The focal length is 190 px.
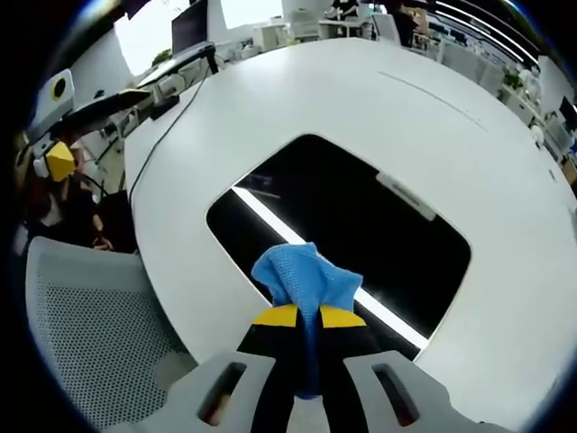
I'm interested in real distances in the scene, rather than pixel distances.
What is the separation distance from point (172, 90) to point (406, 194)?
407.9 cm

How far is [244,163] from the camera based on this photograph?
0.206 m

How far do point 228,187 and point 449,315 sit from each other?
0.820ft

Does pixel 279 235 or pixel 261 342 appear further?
pixel 279 235

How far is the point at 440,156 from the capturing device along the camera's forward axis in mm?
190

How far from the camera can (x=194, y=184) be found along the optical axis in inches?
7.93

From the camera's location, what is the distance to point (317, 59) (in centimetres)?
39.5

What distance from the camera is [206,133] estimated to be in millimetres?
252

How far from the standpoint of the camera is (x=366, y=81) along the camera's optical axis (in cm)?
30.0

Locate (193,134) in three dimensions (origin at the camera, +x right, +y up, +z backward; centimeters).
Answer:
(-18.0, 14.3, -25.9)

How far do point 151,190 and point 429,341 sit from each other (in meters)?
0.363

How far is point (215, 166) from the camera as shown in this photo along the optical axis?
0.210 meters

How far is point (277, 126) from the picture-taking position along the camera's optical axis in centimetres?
23.4

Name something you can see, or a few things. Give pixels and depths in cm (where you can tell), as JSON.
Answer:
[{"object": "white table", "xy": [469, 99]}, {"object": "grey mesh chair", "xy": [90, 325]}, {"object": "dark rectangular mirror", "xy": [361, 212]}, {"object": "blue cleaning cloth", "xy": [302, 275], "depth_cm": 10.7}]

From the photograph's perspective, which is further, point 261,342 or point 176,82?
point 176,82

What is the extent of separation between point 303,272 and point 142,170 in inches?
12.54

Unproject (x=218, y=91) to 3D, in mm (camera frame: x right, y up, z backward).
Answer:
(-194, 304, -343)

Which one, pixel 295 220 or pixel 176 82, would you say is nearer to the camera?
pixel 295 220
